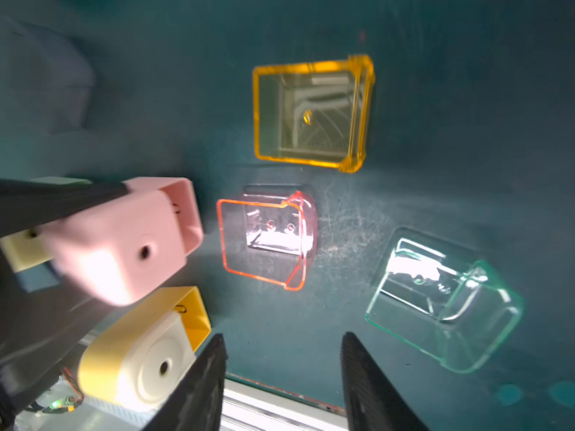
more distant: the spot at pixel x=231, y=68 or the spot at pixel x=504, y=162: the spot at pixel x=231, y=68
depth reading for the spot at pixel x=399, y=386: 190 millimeters
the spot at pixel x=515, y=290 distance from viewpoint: 146 millimeters
